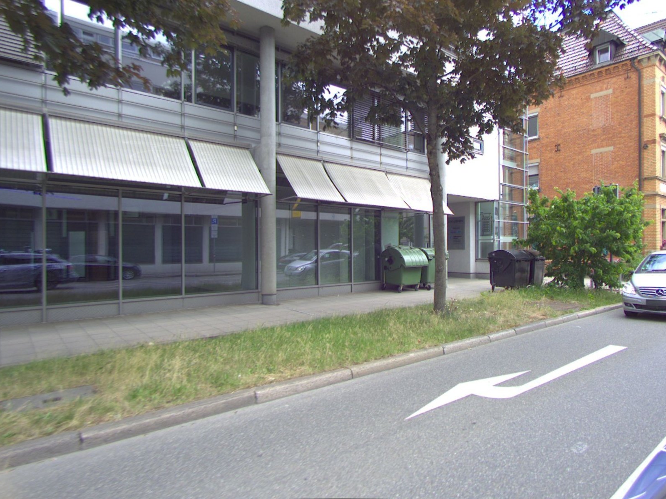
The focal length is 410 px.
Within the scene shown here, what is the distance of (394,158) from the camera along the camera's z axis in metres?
14.7

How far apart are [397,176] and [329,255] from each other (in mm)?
3667

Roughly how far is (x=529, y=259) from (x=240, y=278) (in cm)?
955

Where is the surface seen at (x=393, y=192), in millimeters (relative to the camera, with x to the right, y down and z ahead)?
(1974, -1786, 13330)

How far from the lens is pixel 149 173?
27.9 feet

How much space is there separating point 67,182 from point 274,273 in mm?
4883

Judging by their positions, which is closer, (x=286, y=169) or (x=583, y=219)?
(x=286, y=169)

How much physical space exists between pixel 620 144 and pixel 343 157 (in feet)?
59.8

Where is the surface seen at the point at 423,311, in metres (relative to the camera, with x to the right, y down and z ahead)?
(1.97, 1.30, 8.97)

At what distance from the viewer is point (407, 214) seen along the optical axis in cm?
1773

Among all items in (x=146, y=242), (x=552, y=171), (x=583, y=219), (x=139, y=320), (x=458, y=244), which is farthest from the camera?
(x=552, y=171)

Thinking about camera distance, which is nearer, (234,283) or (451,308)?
(451,308)

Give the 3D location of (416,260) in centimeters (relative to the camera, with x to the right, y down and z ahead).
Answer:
(279, 33, 1368)

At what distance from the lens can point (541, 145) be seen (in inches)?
1014

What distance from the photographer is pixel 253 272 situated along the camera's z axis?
455 inches

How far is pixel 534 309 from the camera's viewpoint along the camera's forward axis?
31.4ft

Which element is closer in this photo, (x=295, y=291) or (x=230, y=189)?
(x=230, y=189)

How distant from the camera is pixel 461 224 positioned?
1987 cm

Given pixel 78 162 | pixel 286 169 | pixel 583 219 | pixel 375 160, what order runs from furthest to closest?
1. pixel 375 160
2. pixel 583 219
3. pixel 286 169
4. pixel 78 162

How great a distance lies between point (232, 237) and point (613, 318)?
401 inches

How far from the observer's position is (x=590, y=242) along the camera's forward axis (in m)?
11.8

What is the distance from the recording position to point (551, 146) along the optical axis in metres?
25.2

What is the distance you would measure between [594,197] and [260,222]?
37.2 feet
